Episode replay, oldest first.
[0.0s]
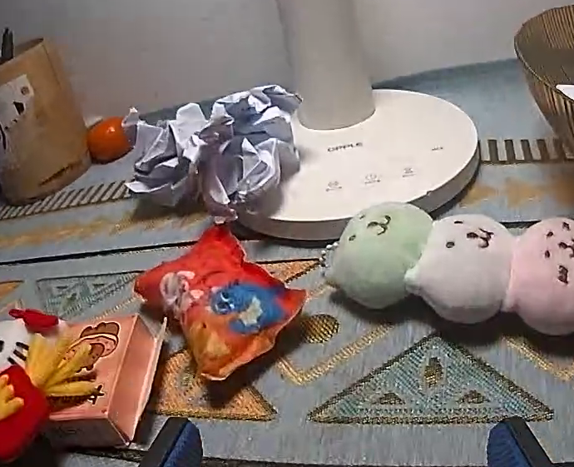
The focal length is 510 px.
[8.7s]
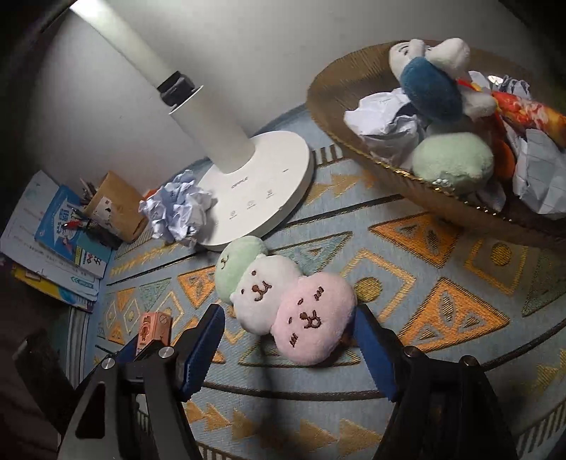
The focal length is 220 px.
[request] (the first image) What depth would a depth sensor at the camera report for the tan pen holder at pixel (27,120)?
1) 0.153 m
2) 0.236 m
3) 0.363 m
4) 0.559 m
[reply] 3
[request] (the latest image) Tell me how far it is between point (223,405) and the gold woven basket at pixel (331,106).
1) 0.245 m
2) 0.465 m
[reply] 1
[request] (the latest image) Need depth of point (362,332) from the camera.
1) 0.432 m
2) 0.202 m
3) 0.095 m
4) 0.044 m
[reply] 3
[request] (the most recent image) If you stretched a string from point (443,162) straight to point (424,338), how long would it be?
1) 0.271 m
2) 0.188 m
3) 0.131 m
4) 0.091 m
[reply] 4
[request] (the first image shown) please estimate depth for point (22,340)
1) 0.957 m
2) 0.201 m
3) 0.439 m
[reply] 2
